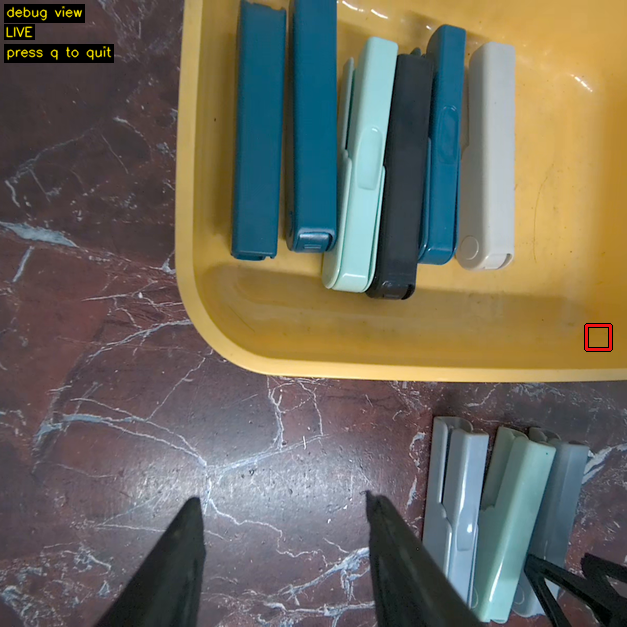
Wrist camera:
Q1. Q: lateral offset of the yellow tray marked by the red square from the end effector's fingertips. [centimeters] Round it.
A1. right by 25 centimetres

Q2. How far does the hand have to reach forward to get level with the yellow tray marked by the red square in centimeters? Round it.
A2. about 18 centimetres

